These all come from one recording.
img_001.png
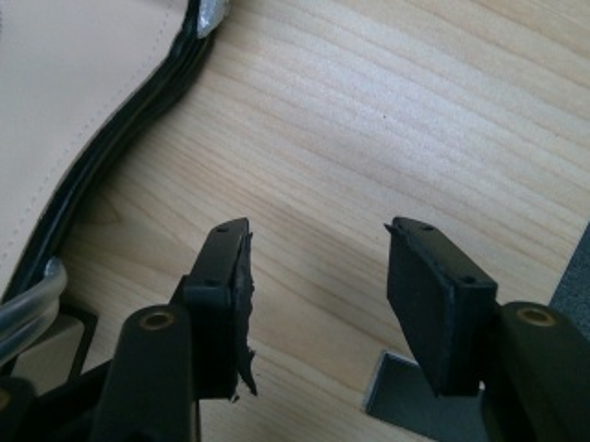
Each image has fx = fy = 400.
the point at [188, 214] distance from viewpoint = 13.8 cm
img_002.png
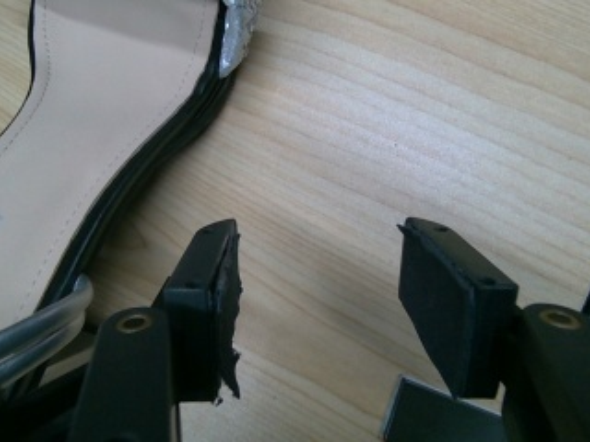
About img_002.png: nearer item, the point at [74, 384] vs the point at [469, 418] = The point at [74, 384]
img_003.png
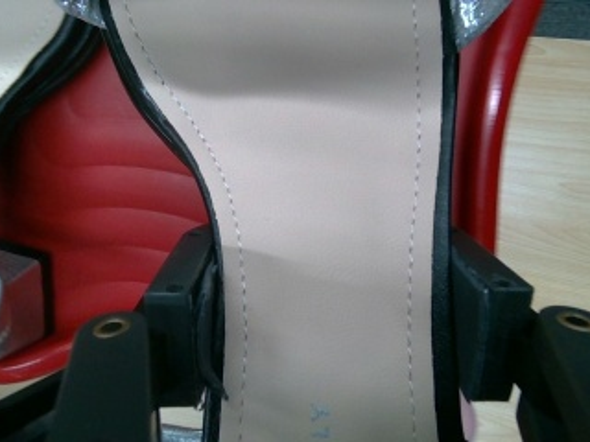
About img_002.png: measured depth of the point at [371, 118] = 15.0 cm
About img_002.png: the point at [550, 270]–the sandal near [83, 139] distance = 15.9 cm
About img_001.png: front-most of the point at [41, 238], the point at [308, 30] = The point at [41, 238]
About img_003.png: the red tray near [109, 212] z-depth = 17.1 cm
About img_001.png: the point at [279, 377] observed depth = 13.3 cm
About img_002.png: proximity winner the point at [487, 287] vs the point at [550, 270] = The point at [487, 287]
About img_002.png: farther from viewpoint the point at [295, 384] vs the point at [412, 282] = The point at [295, 384]
